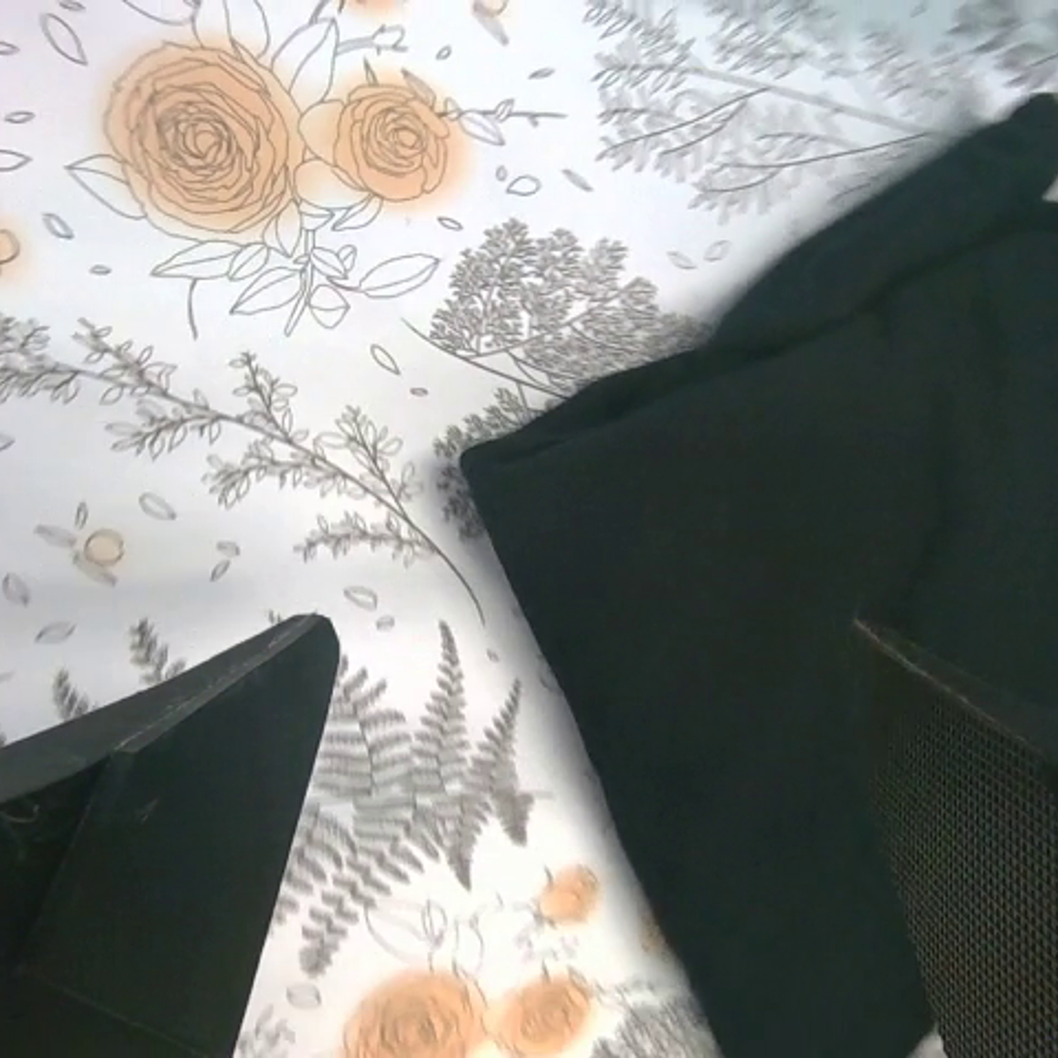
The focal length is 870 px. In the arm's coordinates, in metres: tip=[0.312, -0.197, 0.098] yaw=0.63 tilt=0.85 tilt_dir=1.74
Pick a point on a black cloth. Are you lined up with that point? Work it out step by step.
Black cloth: pixel (937, 435)
Going straight down, the gripper lands at: (438, 565)
Offset right in the image ~ 0.159 m
Offset up in the image ~ 0.034 m
Image right, in the arm's axes = (cos(yaw), sin(yaw)) = (cos(0.63), sin(0.63)) = (0.808, 0.589)
Image up, in the arm's axes = (-sin(yaw), cos(yaw)) = (-0.589, 0.808)
Move = offset right * image right + offset up * image up = 0.159 * (0.808, 0.589) + 0.034 * (-0.589, 0.808) = (0.108, 0.121) m
Goal = tip + move = (0.312, -0.197) + (0.108, 0.121) = (0.420, -0.076) m
Distance to move = sqrt(0.108**2 + 0.121**2) = 0.162 m
Lined up (within 0.02 m)? 0.162 >= 0.02, so no
